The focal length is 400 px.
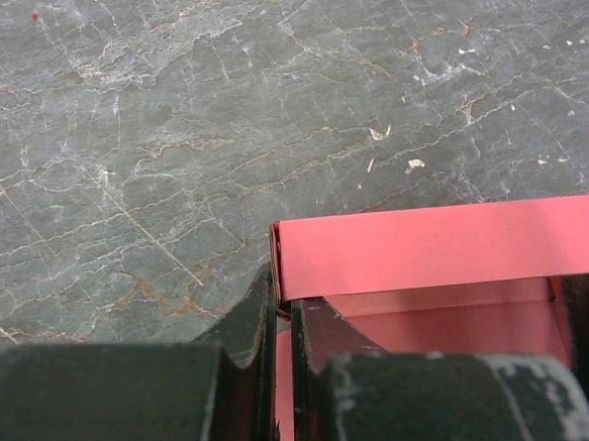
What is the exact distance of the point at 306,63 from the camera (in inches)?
8.71

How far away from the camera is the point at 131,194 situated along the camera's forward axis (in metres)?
0.20

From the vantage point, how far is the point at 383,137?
20.7 centimetres

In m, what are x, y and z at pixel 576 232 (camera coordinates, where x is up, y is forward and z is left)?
(-0.003, 0.107, -0.077)

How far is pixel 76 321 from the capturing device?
0.18 metres

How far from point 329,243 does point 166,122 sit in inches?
5.62

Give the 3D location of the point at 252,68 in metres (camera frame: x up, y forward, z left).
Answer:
(0.085, 0.221, 0.024)

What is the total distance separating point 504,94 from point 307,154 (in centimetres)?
11.2

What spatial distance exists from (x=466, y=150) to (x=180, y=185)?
0.15m

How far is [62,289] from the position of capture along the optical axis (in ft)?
0.62

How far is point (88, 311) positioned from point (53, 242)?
0.04 meters

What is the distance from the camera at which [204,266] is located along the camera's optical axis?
19.0 centimetres

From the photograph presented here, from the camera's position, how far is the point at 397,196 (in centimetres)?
19.8

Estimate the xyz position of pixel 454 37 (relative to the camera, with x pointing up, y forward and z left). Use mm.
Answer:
(104, 224, -90)

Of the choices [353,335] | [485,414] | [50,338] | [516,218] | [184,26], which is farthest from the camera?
[184,26]

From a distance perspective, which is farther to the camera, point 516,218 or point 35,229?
point 35,229

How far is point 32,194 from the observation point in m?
0.20

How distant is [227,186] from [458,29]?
0.520 ft

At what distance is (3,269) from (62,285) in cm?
3.2

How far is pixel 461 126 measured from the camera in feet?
0.68

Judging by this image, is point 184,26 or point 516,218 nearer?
point 516,218

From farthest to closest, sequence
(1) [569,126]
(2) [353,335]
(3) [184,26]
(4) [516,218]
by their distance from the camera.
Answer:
(3) [184,26] → (1) [569,126] → (4) [516,218] → (2) [353,335]

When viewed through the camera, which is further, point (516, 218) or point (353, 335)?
point (516, 218)
